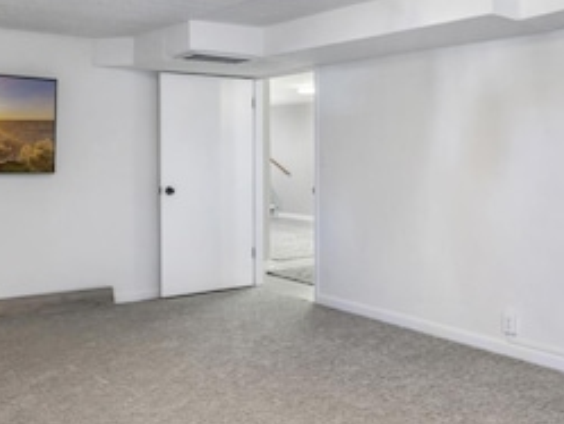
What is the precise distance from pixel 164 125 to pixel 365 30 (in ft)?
8.26

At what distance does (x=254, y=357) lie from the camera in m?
4.62

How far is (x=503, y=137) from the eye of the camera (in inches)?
177

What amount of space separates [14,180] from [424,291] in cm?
335

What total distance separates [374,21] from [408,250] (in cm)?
181

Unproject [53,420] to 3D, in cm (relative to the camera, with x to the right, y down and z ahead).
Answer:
(-112, 102, 361)

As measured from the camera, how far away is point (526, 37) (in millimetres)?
4318

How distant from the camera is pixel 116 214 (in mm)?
6259

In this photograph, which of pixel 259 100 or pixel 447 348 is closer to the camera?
pixel 447 348

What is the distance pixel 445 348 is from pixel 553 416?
4.22 ft

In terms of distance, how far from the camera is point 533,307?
4.40m

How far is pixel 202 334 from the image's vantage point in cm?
522

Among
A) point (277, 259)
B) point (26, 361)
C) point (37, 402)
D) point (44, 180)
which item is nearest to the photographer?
point (37, 402)

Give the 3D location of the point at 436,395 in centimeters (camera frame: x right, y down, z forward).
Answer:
(86, 101, 385)

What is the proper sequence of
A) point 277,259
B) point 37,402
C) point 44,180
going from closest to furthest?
point 37,402, point 44,180, point 277,259

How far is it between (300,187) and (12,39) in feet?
23.8

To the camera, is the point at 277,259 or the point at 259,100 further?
the point at 277,259

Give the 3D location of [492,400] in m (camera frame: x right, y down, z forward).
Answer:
(1.15, 1.01, 3.76)

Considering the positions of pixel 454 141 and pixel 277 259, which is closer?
pixel 454 141

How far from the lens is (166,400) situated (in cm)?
385

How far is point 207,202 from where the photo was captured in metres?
6.67

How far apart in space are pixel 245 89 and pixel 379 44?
2394mm

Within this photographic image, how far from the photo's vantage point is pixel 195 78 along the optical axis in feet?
21.3
